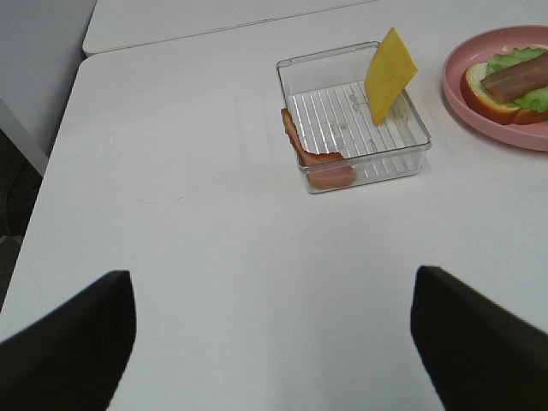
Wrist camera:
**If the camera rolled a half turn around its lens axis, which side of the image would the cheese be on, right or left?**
left

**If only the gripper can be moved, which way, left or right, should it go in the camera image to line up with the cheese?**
right

